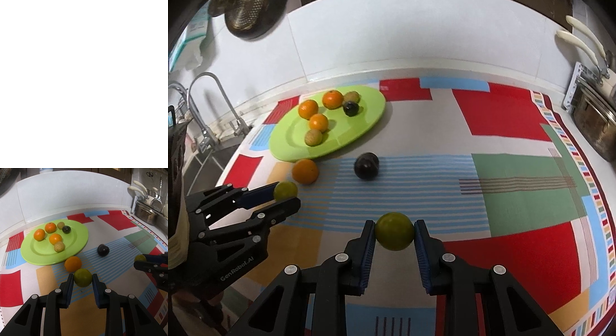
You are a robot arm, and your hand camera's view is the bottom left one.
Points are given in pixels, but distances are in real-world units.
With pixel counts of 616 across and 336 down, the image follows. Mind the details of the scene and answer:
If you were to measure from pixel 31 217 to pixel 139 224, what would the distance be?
0.559 metres

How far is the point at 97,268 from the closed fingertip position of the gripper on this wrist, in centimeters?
5.2

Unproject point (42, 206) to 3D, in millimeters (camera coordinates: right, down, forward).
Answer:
(-171, -193, 256)

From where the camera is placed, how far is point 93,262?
7.06 inches

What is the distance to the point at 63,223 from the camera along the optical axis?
0.863 feet

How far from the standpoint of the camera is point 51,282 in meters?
0.143

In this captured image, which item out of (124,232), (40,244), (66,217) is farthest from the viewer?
(66,217)

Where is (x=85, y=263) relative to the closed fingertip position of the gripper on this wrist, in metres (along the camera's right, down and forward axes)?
(0.006, -0.016, 0.049)

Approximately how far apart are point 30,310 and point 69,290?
0.046m

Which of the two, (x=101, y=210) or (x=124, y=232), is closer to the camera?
(x=124, y=232)

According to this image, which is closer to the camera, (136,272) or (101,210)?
(136,272)

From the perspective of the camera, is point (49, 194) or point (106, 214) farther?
point (106, 214)

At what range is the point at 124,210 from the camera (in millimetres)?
452

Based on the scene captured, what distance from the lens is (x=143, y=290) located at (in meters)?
0.125

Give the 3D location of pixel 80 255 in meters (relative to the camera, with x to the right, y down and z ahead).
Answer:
(-0.009, 0.008, 0.194)

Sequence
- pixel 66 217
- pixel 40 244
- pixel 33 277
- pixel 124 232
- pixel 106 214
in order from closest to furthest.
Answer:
pixel 33 277 < pixel 40 244 < pixel 124 232 < pixel 66 217 < pixel 106 214

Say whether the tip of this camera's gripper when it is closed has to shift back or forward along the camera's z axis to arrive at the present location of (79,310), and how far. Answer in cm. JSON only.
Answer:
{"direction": "back", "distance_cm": 2.1}

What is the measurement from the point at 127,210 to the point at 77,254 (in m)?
0.554

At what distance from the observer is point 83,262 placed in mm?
179

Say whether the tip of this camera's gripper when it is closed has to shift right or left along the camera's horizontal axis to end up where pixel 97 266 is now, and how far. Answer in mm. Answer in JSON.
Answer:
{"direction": "right", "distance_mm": 32}

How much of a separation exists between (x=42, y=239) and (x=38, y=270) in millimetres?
106

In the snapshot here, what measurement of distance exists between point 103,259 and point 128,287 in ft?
0.285

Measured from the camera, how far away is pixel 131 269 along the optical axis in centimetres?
16.7

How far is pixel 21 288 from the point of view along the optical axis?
12.2cm

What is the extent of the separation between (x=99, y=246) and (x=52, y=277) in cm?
12.8

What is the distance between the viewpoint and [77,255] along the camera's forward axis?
0.193 metres

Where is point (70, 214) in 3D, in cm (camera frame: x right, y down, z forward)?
(-5.9, -17.1, 33.3)
